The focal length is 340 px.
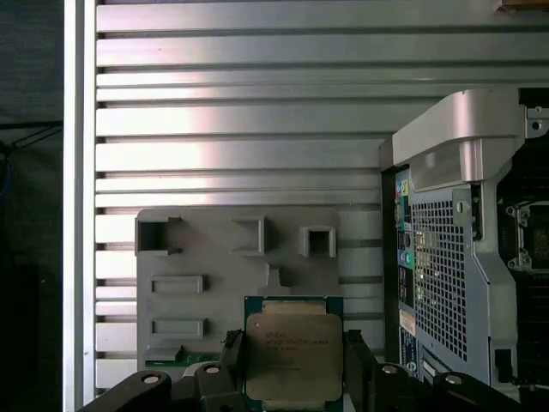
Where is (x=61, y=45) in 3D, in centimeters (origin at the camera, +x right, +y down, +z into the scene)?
(-79.1, -61.2, 125.9)

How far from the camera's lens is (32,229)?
121.8cm

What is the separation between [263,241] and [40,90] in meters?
1.345

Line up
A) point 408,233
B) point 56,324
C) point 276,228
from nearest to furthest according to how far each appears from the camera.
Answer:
point 408,233 → point 276,228 → point 56,324

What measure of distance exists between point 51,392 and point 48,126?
929mm

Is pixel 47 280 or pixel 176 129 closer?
pixel 176 129

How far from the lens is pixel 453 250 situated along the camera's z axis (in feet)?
0.800

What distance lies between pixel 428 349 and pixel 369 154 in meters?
0.203

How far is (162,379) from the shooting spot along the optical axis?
0.103m

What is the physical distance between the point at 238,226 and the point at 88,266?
0.571 feet

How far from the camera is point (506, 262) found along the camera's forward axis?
0.350 meters

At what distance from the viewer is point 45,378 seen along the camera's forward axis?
1202 millimetres

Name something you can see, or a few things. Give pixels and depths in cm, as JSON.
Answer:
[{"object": "grey fixture", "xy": [215, 258], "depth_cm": 36.8}, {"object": "cpu", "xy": [294, 355], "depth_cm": 14.9}, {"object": "slatted table", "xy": [241, 130], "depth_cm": 37.8}]

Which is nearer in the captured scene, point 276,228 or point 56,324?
point 276,228

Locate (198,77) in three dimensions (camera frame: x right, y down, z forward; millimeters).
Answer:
(-83, -148, 381)

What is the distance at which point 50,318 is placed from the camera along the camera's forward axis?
3.942ft

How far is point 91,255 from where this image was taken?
0.376m

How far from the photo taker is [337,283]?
1.204ft
